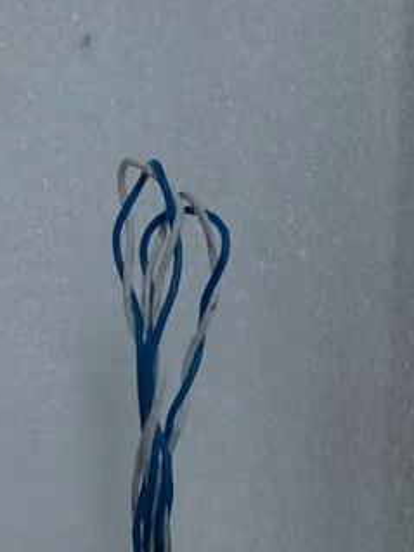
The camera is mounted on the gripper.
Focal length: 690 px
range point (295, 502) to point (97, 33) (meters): 0.11
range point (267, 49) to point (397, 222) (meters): 0.05
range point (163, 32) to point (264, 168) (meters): 0.04
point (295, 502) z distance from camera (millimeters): 147
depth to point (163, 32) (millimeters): 152
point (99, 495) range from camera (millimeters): 145
